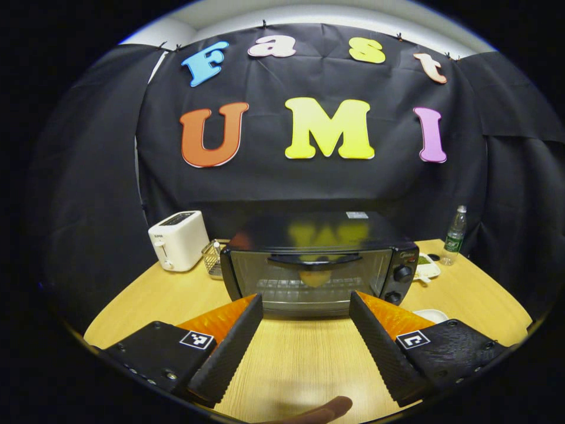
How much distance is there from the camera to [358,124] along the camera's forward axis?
61.3cm

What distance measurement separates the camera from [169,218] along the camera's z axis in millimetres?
576

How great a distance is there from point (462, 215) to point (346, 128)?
540mm

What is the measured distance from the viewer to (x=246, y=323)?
104 mm

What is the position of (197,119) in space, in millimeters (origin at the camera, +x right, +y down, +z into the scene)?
(-382, -448, 661)

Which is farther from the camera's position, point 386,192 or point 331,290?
point 386,192

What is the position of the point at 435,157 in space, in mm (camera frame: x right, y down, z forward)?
(638, -274, 570)

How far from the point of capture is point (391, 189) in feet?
2.10

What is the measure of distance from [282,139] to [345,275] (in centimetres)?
57.3

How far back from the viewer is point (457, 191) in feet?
1.89

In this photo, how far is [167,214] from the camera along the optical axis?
786mm

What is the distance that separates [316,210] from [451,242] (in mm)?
490

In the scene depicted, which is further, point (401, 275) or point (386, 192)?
point (386, 192)

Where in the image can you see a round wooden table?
(299, 365)

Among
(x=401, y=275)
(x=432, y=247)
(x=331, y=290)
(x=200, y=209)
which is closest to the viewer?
(x=401, y=275)

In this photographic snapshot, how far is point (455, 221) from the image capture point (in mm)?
378

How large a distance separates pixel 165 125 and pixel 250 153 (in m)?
0.48

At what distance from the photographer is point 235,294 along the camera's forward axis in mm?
323
